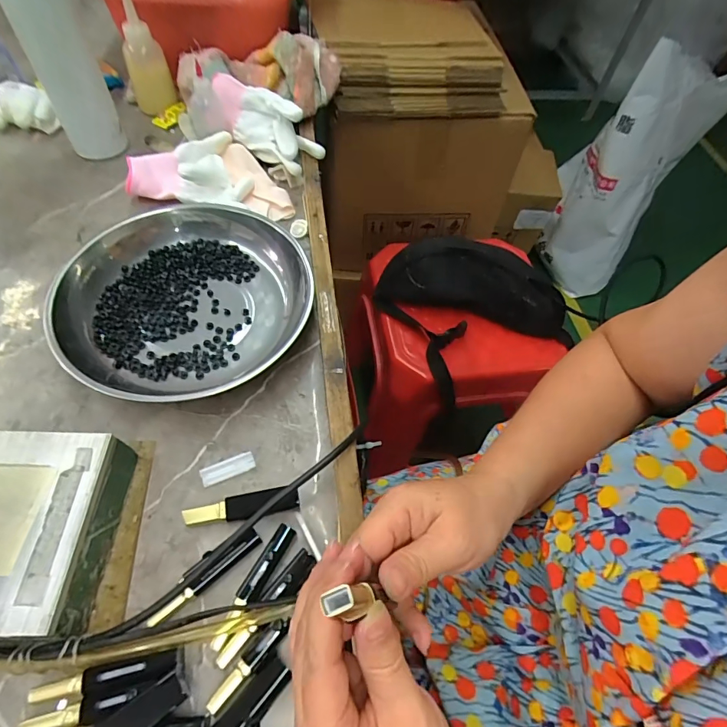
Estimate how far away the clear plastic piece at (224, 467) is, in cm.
34.3
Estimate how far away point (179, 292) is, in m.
0.369
